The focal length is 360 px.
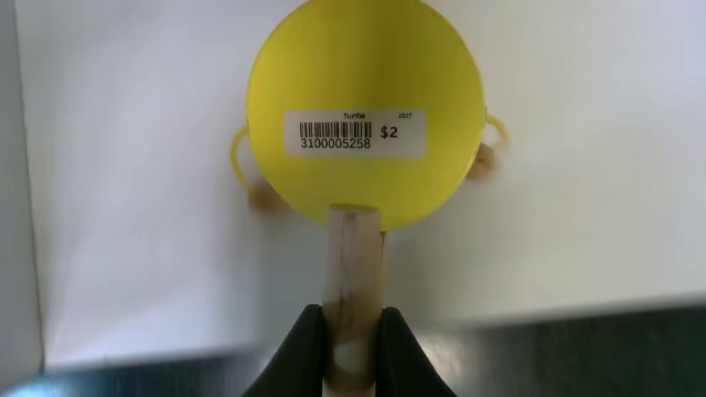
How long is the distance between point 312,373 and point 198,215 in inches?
2.82

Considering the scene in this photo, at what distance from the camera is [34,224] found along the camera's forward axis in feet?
0.397

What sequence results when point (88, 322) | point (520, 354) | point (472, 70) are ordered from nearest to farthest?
1. point (472, 70)
2. point (88, 322)
3. point (520, 354)

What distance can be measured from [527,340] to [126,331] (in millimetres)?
202

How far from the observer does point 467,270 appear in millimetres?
123

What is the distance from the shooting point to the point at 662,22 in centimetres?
12.5

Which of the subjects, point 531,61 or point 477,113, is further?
point 531,61

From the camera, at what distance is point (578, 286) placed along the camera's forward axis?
12.3 cm

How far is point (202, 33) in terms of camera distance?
126 mm

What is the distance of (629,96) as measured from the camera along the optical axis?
0.125 m

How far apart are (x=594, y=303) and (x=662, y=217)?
0.038m

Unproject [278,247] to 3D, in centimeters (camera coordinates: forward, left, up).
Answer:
(12.3, 2.5, -1.5)

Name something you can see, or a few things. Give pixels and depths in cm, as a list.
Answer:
- yellow round toy (364, 110): 8.2 cm
- wooden stick (355, 275): 8.6 cm
- white label (355, 131): 8.3 cm

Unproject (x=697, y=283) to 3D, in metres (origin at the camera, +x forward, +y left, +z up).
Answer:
(0.123, -0.119, -0.028)

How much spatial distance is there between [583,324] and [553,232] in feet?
0.371

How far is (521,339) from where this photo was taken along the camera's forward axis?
20.8 cm

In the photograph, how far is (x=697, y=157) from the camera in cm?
12.4

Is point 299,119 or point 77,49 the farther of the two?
point 77,49
